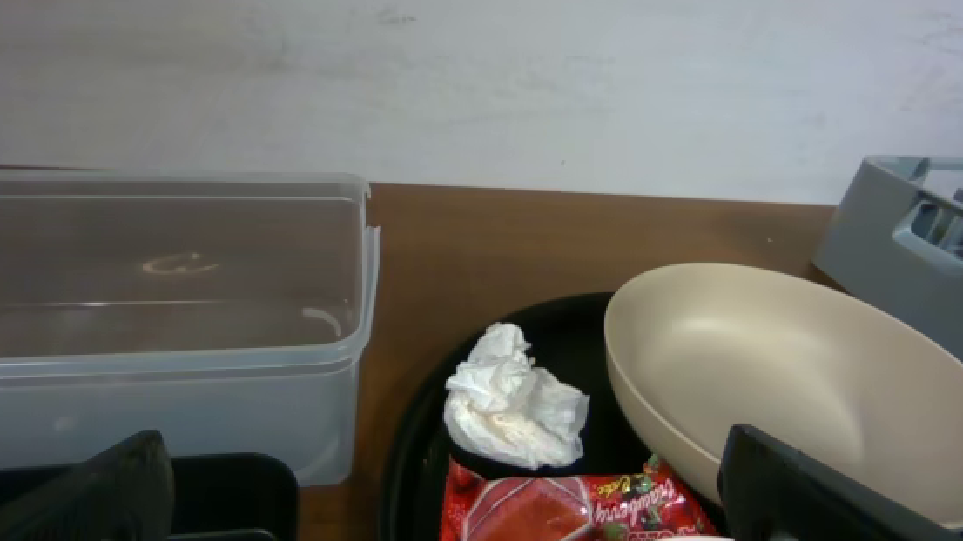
**Give an estimate of the distance between the shallow black tray near column 234, row 524 and the small bowl near column 746, row 347. Answer in cm.**
Roughly 33.8 cm.

**narrower than 3 cm, the tissue? Answer yes or no.**
No.

**Quick one: depth of the shallow black tray near column 234, row 524? Answer in cm.**
Roughly 25.7 cm.

**Looking at this photo, what's the depth of the small bowl near column 746, row 347? Answer in cm.**
Roughly 39.3 cm.

**need distance the tissue near column 516, row 413 to the round black tray near column 563, row 324
Answer in cm.**
Roughly 12.6 cm.

